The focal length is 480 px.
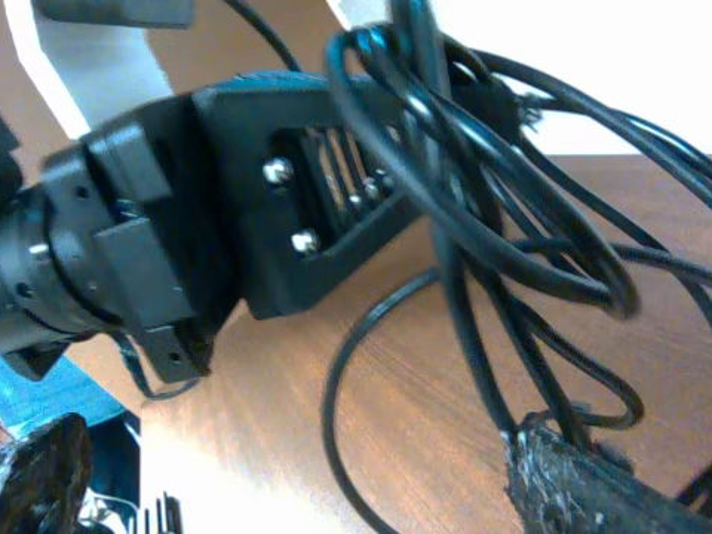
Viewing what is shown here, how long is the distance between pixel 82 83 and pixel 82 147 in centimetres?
3.1

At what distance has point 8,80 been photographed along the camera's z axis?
707 millimetres

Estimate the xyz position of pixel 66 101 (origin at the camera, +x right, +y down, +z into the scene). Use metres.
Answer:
(-0.073, -0.042, 0.114)

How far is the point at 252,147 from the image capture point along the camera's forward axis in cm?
11.9

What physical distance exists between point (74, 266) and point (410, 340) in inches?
20.02

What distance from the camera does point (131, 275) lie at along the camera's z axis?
4.16 inches

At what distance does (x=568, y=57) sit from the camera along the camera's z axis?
627 millimetres

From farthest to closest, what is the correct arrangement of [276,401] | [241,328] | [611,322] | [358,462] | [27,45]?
[241,328] → [276,401] → [358,462] → [611,322] → [27,45]

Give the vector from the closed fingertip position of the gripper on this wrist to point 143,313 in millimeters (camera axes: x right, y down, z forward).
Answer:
(-40, -24, 16)

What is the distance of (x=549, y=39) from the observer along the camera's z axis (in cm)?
62.8

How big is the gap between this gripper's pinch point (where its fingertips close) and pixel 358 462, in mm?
441

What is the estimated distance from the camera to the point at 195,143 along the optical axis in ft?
0.377

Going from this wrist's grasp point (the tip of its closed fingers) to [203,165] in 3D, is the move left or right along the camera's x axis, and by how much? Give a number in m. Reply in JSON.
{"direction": "left", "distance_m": 0.028}

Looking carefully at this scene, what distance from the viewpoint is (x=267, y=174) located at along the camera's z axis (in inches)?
4.80

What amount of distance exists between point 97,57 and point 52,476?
0.106 meters

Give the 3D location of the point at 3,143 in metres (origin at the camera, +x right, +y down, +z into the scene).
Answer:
(-0.120, -0.042, 0.152)

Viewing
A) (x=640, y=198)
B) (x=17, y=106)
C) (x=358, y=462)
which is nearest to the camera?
(x=358, y=462)

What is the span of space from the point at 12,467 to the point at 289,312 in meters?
0.080

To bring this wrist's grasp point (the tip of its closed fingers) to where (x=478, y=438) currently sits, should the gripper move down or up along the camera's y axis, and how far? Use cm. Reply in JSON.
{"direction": "down", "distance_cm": 11.9}

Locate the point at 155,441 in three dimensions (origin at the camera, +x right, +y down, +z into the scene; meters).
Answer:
(-0.340, 0.295, 0.782)

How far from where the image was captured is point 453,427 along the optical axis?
47.1 centimetres

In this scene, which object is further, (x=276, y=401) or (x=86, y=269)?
(x=276, y=401)

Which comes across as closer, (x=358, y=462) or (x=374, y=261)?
(x=358, y=462)

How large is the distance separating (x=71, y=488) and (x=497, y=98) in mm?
127

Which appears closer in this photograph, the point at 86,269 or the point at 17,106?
the point at 86,269

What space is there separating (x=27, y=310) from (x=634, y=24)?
62.0cm

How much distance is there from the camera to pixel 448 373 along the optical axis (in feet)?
1.744
